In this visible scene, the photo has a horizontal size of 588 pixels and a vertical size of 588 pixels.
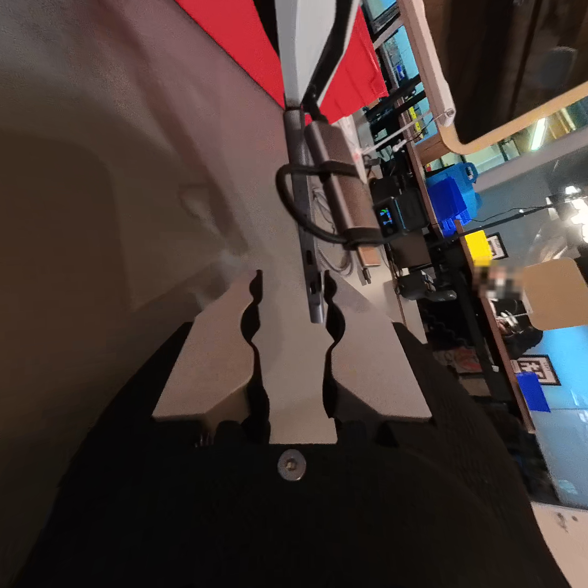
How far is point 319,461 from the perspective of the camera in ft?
0.166

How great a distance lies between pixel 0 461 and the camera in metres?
0.073

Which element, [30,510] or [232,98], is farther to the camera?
[232,98]

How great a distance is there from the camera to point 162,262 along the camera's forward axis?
128 millimetres

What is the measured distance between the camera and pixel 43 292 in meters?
0.090

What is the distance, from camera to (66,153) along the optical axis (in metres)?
0.107

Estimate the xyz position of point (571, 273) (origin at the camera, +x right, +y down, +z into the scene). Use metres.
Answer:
(1.345, -0.100, 1.198)

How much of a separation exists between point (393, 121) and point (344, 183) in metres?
2.328

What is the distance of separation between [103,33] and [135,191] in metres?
0.095

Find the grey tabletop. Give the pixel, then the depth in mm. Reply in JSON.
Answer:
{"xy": [127, 190], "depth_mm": 124}

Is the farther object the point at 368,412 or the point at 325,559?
the point at 368,412

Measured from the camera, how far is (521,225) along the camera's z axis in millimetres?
3075

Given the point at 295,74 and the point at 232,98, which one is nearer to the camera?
the point at 295,74

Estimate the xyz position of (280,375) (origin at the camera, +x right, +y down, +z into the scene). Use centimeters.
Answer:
(-1.0, 5.7, 17.3)

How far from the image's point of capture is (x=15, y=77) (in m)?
0.100

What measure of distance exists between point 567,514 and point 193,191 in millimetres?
4431

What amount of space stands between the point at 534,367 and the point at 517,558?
9.179 feet

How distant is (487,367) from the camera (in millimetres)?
1380
